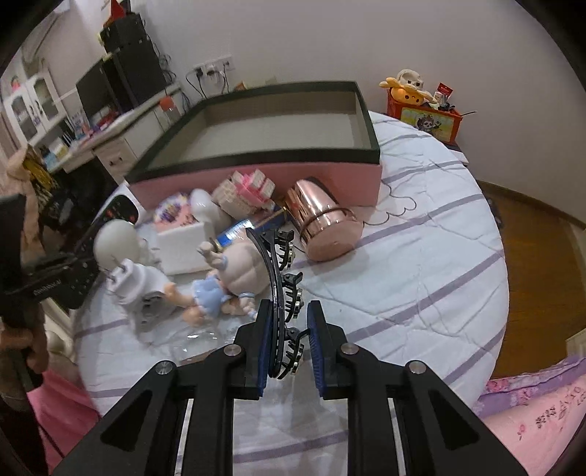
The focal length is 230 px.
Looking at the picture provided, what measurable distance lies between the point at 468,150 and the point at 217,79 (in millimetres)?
1493

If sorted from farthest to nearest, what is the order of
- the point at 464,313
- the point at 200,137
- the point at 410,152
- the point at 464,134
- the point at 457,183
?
1. the point at 464,134
2. the point at 200,137
3. the point at 410,152
4. the point at 457,183
5. the point at 464,313

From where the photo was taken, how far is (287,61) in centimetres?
81.5

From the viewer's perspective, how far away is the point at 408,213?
185mm

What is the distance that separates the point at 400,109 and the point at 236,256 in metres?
0.947

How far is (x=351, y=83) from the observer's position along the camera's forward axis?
0.906ft

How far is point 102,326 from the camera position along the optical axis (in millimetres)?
163

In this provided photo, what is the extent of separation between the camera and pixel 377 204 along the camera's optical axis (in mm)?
197

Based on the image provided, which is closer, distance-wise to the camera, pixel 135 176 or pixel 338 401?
pixel 338 401

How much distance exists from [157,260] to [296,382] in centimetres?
17.3

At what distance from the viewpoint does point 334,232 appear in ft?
0.495

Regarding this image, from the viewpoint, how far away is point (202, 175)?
0.641 feet

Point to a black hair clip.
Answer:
(280, 289)

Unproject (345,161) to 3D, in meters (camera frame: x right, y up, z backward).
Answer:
(0.044, 0.070, -0.164)

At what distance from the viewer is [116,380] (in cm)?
13.1

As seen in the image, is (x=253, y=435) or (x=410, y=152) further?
(x=410, y=152)

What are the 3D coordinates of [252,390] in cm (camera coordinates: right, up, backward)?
(-1.2, -4.5, -6.1)

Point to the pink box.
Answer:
(278, 179)

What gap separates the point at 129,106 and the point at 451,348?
138.1 cm
